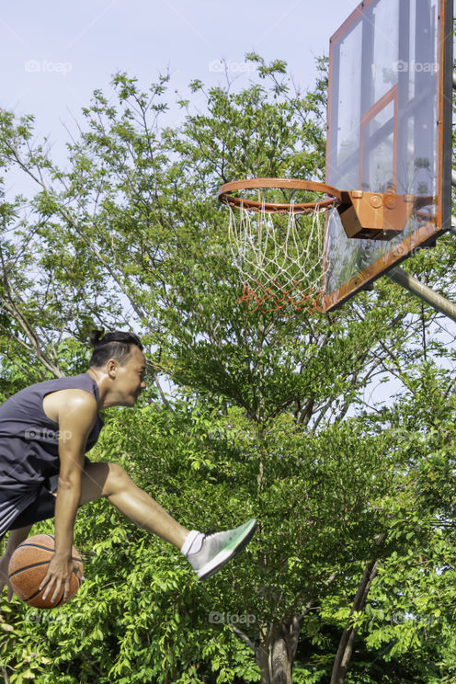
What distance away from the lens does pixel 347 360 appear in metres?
14.0

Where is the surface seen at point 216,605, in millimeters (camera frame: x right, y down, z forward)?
(-136, 3140, 13359)

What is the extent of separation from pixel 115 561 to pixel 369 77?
29.3 ft

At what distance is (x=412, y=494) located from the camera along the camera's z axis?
1396 centimetres

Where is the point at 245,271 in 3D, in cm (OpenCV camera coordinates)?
(15, -64, 1038)

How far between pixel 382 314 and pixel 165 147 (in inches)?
307

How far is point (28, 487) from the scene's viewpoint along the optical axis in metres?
5.74

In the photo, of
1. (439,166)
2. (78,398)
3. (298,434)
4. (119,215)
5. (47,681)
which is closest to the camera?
(78,398)

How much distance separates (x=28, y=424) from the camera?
5.64 m

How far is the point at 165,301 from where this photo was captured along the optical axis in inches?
762

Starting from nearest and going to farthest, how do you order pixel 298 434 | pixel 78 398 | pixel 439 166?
pixel 78 398
pixel 439 166
pixel 298 434

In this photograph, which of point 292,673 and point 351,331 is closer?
point 351,331

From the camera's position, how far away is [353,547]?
13.7 meters

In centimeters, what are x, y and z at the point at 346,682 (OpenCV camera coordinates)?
(253, 730, 2410)

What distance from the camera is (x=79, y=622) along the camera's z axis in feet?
54.0

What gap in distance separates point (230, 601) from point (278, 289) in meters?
4.78

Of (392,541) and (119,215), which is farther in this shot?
(119,215)

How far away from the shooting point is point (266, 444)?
13.1 m

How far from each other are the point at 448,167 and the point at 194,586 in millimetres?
8155

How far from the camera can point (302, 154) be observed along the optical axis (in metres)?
19.6

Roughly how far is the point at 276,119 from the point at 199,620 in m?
9.69

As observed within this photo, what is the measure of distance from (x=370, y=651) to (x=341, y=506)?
1160cm
